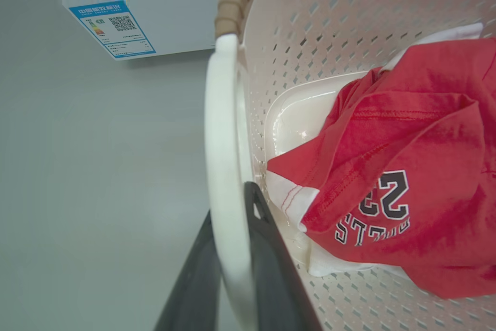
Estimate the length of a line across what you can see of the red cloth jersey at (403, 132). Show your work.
Actual span ≈ 14.9 cm
Endpoints: (403, 56), (403, 268)
Span in the image = 268 − 56 = 212 px
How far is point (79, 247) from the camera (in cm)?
28.0
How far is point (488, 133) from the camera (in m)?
0.139
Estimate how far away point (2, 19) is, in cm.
31.5
